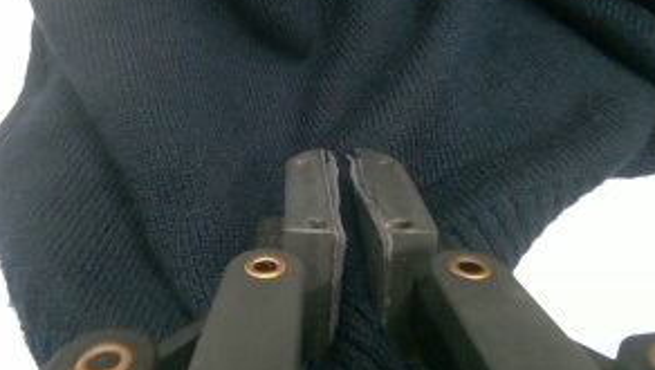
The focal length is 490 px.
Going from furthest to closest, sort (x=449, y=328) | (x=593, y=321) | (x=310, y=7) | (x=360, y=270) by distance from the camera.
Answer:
1. (x=593, y=321)
2. (x=310, y=7)
3. (x=360, y=270)
4. (x=449, y=328)

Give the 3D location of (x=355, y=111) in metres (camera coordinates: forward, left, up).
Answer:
(0.100, -0.005, 0.015)

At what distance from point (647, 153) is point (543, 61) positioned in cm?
4.0

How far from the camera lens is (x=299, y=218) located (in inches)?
2.93

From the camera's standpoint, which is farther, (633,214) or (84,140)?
(633,214)

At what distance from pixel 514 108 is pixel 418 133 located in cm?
2.6

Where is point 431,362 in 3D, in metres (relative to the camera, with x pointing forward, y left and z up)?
(0.073, -0.015, -0.026)

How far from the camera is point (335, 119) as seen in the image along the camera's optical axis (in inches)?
3.89

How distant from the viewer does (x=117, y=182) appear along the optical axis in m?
0.085

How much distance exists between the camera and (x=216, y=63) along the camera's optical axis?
0.096m

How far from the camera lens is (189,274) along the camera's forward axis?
8.4 centimetres

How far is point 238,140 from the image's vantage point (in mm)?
94

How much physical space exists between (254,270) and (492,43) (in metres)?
0.088

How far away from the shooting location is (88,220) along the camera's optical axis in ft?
0.266

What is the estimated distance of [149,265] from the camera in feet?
0.273

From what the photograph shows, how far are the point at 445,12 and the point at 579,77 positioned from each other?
0.121ft

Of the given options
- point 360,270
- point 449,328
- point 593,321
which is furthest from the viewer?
point 593,321

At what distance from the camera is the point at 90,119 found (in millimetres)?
88

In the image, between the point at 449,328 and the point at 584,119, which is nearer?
the point at 449,328

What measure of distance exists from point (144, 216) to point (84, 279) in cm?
1.4

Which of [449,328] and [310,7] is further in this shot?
[310,7]

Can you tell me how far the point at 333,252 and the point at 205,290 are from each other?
2.6 cm

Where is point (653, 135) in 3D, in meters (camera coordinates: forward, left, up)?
(0.133, -0.085, 0.013)
